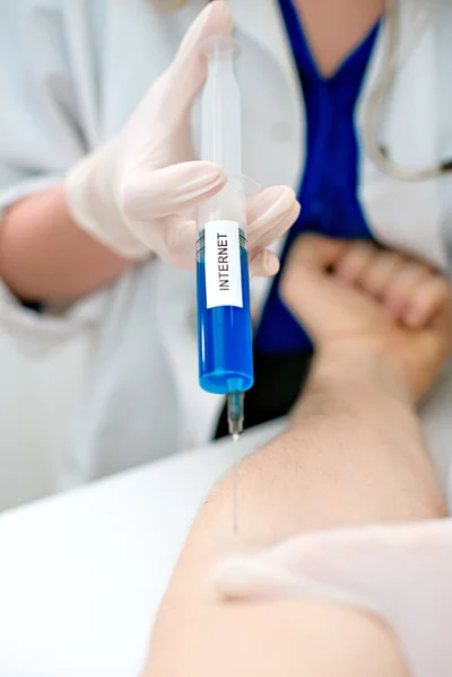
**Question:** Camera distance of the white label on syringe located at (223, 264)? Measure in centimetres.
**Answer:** About 41.7 centimetres.

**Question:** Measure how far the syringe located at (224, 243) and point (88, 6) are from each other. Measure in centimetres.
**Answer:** They're about 28.2 centimetres apart.

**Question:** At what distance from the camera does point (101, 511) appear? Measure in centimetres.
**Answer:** It's roughly 53.6 centimetres from the lens.

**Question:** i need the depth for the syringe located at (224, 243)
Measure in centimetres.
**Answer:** 42.4 centimetres.

